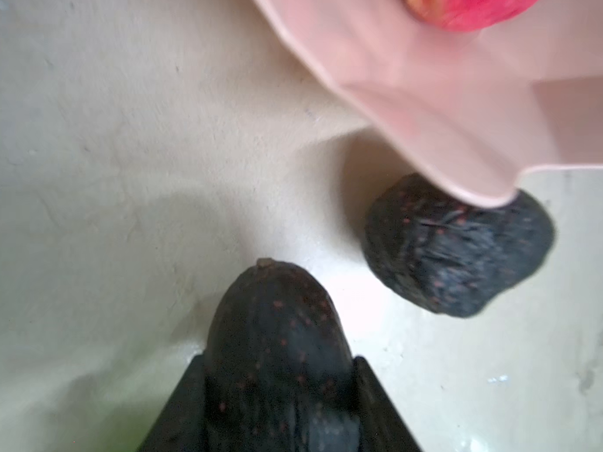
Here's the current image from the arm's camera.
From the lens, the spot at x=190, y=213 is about 11.8 cm away.
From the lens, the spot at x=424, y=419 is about 17.3 cm away.
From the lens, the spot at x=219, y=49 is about 11.3 cm away.
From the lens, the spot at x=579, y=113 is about 12.0 cm away.
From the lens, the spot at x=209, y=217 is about 12.1 cm away.
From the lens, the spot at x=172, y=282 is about 12.0 cm away.
